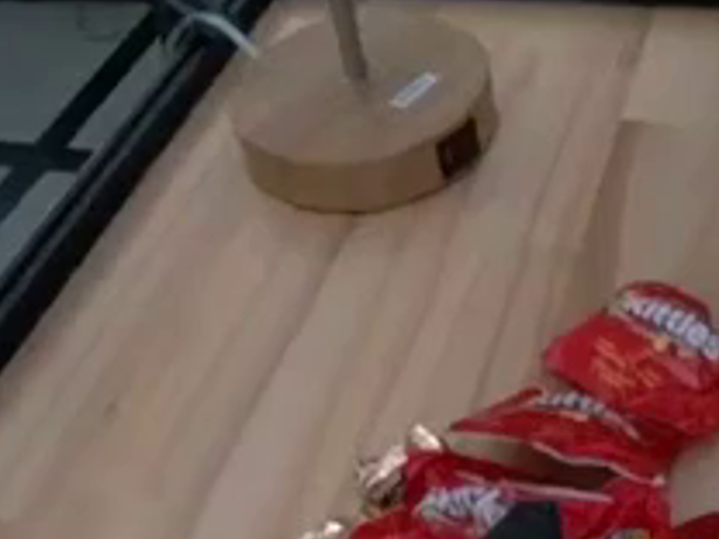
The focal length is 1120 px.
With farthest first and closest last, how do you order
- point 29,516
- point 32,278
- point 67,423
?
1. point 32,278
2. point 67,423
3. point 29,516

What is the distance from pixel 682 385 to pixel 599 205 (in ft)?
0.443

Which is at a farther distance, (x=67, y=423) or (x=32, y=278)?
(x=32, y=278)

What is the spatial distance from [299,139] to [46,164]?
1710 millimetres

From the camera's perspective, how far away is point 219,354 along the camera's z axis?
1.733 feet

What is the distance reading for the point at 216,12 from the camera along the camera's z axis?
69.5 centimetres

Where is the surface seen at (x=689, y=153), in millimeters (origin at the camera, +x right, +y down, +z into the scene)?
(172, -60, 569)

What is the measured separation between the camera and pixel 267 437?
1.590 feet

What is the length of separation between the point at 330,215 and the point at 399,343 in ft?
0.338

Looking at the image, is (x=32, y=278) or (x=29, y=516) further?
(x=32, y=278)

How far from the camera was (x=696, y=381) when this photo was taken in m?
0.444

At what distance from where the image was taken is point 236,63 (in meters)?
0.706

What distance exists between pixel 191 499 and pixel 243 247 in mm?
154

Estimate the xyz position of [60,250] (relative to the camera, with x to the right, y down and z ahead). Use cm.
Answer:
(-14.6, -0.8, 58.7)

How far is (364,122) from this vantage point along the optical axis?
1.913ft

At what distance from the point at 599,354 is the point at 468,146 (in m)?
0.163

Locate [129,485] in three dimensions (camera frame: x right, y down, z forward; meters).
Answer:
(-0.094, 0.091, 0.481)

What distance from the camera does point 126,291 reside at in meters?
0.573

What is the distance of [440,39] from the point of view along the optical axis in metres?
0.627

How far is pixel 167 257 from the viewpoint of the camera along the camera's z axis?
58.7cm

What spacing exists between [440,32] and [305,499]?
0.294 metres

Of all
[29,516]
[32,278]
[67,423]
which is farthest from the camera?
[32,278]
